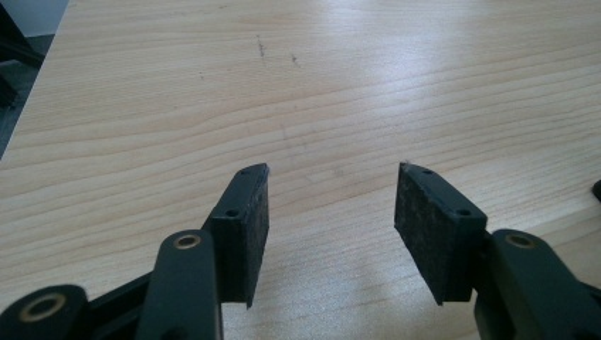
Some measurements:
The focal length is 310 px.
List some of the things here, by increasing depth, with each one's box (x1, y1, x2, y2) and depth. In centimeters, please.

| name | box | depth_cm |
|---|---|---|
| black object | [395, 163, 601, 339] | 6.4 |
| black object | [0, 164, 269, 340] | 7.1 |
| black object | [0, 76, 17, 108] | 105.8 |

